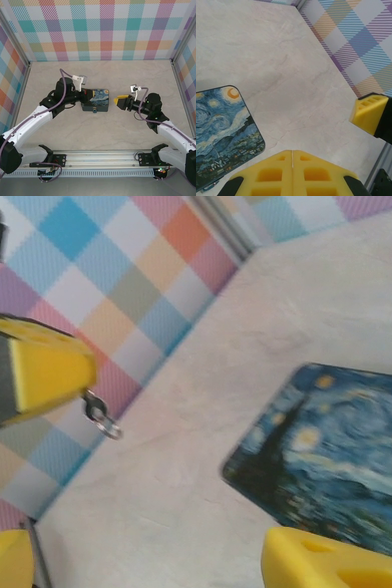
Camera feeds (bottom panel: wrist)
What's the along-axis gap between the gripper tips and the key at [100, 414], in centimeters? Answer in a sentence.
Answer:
For the fingertips to be even with the key at [100, 414], the arm must advance 11.1cm.
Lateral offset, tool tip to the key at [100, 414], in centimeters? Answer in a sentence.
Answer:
The lateral move that lines the hand up with the key at [100, 414] is 2.3cm left.
